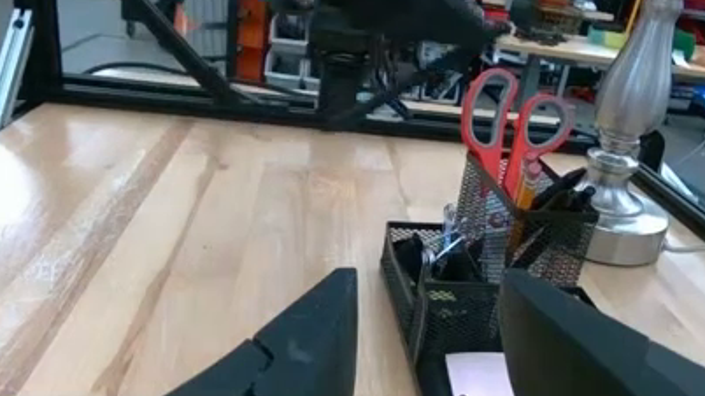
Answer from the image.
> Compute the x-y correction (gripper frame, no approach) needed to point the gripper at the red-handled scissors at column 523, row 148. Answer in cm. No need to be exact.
You'd move 10 cm right and 5 cm down.
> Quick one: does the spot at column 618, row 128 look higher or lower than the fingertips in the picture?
In the picture, the spot at column 618, row 128 appears higher than the fingertips.
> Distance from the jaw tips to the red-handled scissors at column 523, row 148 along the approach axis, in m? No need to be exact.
0.29 m forward.
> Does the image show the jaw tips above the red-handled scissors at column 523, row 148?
No.
